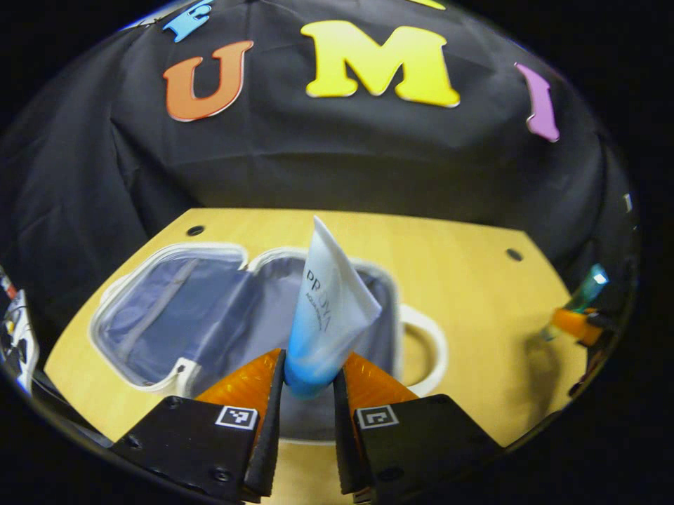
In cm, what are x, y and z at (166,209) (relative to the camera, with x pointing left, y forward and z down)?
(58.1, 59.1, -17.5)

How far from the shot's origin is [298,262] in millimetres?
310

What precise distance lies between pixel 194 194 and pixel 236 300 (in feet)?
1.653

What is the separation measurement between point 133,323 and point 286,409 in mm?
229

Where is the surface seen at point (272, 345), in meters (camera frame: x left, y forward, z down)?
(0.074, 0.233, 0.125)

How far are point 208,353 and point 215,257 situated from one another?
184 millimetres

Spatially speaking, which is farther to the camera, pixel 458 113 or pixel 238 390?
pixel 458 113

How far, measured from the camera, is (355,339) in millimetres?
79

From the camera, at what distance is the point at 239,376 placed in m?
0.088

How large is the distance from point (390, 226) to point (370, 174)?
144 millimetres

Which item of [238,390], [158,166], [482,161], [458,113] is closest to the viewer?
[238,390]

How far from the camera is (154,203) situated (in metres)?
0.564

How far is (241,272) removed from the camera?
10.63 inches

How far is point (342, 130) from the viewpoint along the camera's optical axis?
0.410 metres

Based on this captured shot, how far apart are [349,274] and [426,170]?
47.4 centimetres

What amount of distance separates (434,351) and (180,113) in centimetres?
80.4

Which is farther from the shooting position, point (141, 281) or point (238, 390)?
point (141, 281)

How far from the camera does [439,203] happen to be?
49.8 centimetres

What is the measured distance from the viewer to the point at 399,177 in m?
0.467

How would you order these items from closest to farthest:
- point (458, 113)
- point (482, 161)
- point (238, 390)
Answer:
1. point (238, 390)
2. point (458, 113)
3. point (482, 161)

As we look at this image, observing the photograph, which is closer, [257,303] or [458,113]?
[257,303]

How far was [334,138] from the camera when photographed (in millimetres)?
424

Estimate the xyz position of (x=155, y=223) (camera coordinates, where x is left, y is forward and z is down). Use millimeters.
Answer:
(649, 601, -125)
